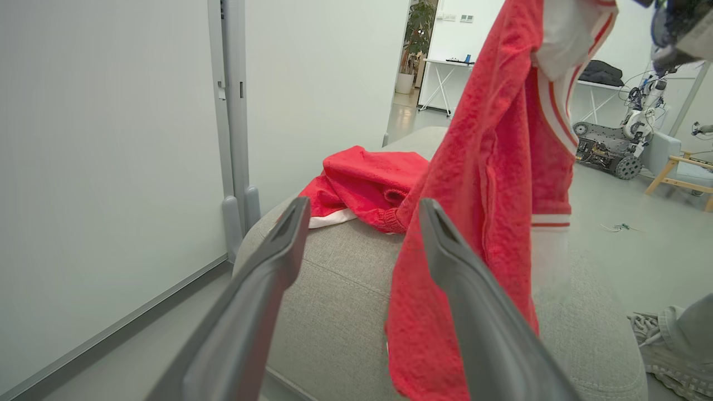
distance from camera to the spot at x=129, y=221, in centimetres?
Roughly 46.2 cm.
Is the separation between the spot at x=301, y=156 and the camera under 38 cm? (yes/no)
No.
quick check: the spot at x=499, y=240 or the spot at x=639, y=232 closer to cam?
The spot at x=499, y=240.
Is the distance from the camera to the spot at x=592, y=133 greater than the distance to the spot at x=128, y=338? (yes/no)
Yes.
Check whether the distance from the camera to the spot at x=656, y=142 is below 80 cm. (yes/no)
No.
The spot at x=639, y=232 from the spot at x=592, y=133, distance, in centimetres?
Roughly 119.5 cm.
